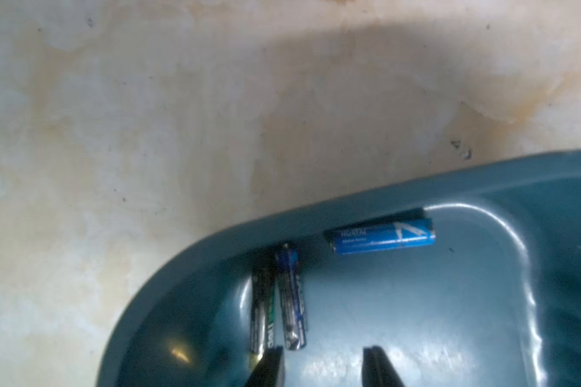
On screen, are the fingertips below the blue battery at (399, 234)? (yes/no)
Yes.
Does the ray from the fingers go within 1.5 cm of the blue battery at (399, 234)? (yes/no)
No.
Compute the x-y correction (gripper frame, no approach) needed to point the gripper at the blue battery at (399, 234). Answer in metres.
0.028 to the right, 0.021 up
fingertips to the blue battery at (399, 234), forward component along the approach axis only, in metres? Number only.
0.038
